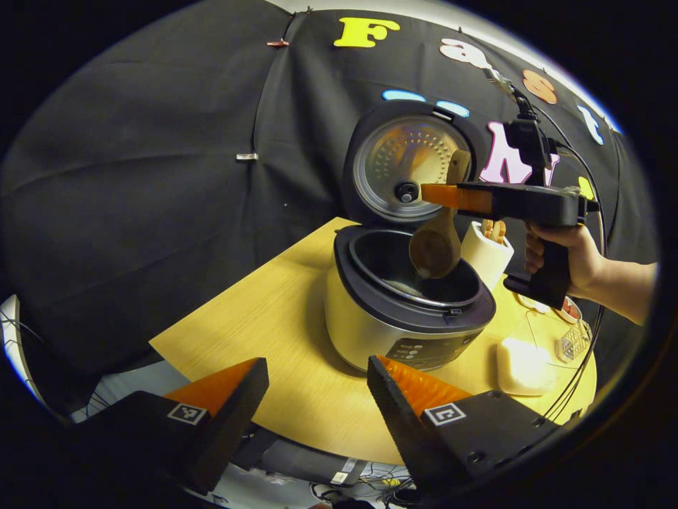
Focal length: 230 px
Query: depth of the spot at (282, 367)
No need to be exact.
Result: 28 centimetres.
Query: Which of these two is further from the camera: the table near (262, 317), the spot at (272, 295)?
Result: The spot at (272, 295).
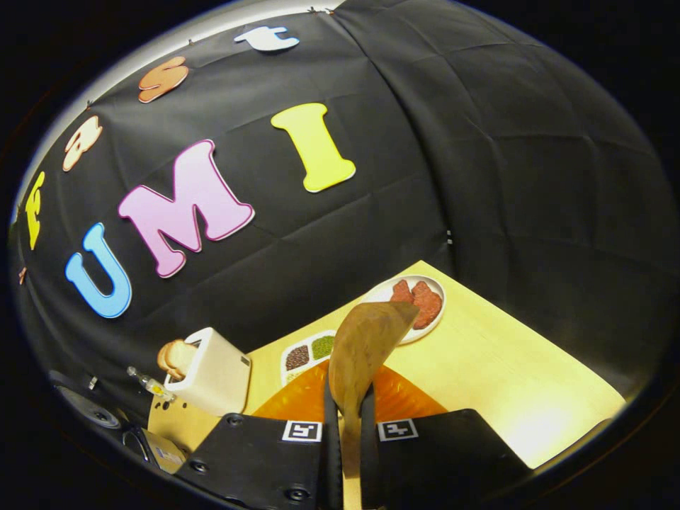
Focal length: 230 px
Query: depth of the spot at (404, 399)
No need to be exact.
Result: 8 centimetres.
Query: Which of these two is further from the camera: the spot at (312, 409), the spot at (258, 391)?
Result: The spot at (258, 391).
